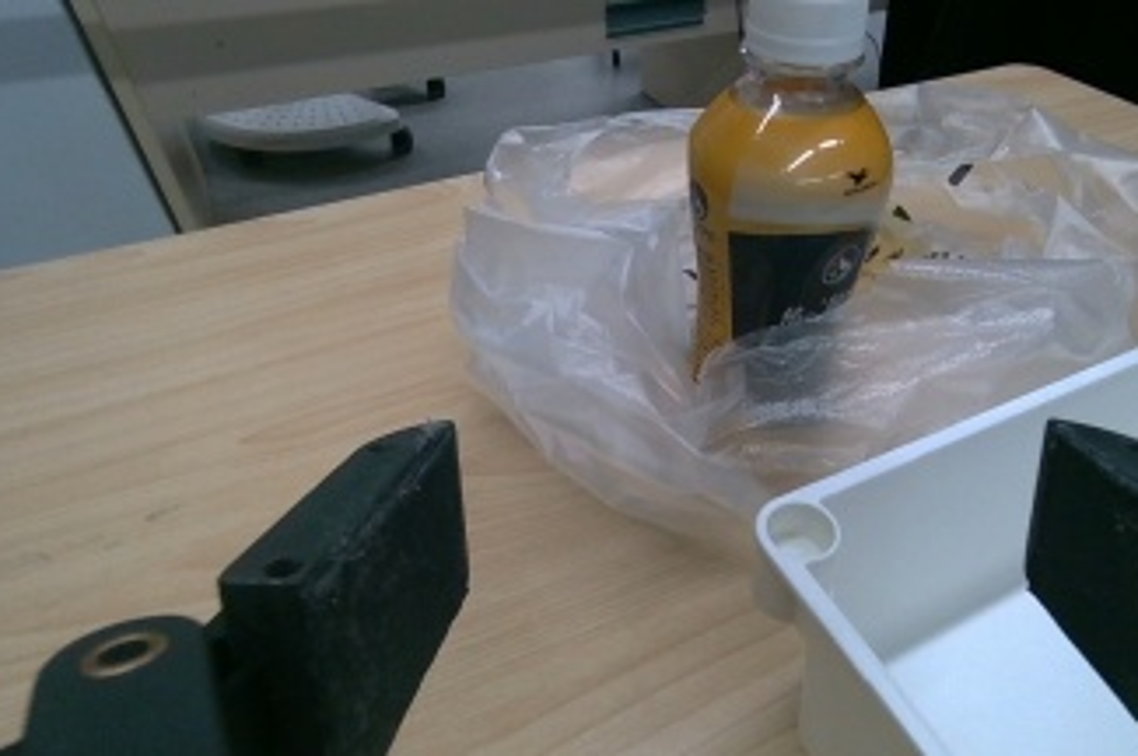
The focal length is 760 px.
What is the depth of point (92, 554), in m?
0.258
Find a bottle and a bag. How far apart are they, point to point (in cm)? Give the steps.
Bottle: pixel (786, 194), depth ≈ 19.7 cm
Bag: pixel (1010, 264), depth ≈ 20.9 cm
Gap across the image ≈ 6.6 cm
Depth gap = 20.9 - 19.7 = 1.2 cm
Straight-line distance = √(gap across the image² + depth gap²) = √(6.6² + 1.2²) = 6.7 cm
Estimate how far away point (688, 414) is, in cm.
19.7
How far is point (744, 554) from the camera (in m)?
0.263
